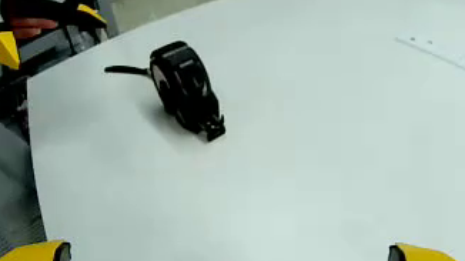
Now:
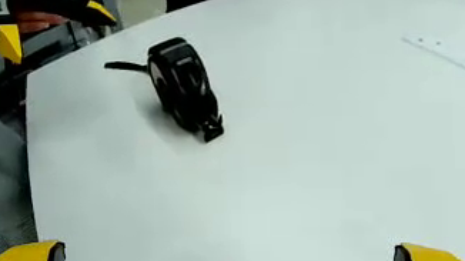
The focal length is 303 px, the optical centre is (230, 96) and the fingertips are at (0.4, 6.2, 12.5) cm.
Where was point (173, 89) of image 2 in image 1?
[175, 91]
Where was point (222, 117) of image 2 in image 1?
[223, 118]
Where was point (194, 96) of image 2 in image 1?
[196, 97]
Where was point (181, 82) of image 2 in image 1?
[184, 84]
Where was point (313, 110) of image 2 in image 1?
[311, 109]
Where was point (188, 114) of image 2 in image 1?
[191, 115]
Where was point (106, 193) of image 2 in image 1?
[112, 192]
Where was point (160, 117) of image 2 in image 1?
[163, 118]
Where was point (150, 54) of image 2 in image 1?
[153, 58]
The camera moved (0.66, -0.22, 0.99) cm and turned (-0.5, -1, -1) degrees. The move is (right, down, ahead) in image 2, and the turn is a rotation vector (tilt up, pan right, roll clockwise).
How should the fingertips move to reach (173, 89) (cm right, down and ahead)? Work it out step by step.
Match in image 1: (175, 91)
Lens distortion: small
Without the rotation = (175, 91) rotated by (0.5, 1, 1) degrees = (181, 87)
Disparity in x = 181 - 173 = 8 px, too small to triangulate
Estimated depth ≈ 31.5 cm
Right of the camera = (x - centre x) * depth / focal length = (173 - 230) * 31.5 / 303 = -5.9 cm
Down from the camera = (y - centre y) * depth / focal length = (89 - 96) * 31.5 / 303 = -0.7 cm
Offset = (right, down, depth) - fingertips = (-5.9, -0.7, 31.5) - (0.4, 6.2, 12.5) = (-6.3, -6.9, 19.0) cm
Would closing now pinch that exact spot? no
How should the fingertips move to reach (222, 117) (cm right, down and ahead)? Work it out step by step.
Match in image 1: (223, 118)
Lens distortion: small
Without the rotation = (223, 118) rotated by (0.5, 1, 1) degrees = (228, 115)
Disparity in x = 228 - 222 = 6 px, too small to triangulate
Estimated depth ≈ 32.3 cm
Right of the camera = (x - centre x) * depth / focal length = (222 - 230) * 32.3 / 303 = -0.9 cm
Down from the camera = (y - centre y) * depth / focal length = (117 - 96) * 32.3 / 303 = 2.2 cm
Offset = (right, down, depth) - fingertips = (-0.9, 2.2, 32.3) - (0.4, 6.2, 12.5) = (-1.3, -4.0, 19.8) cm
Would closing now pinch that exact spot? no
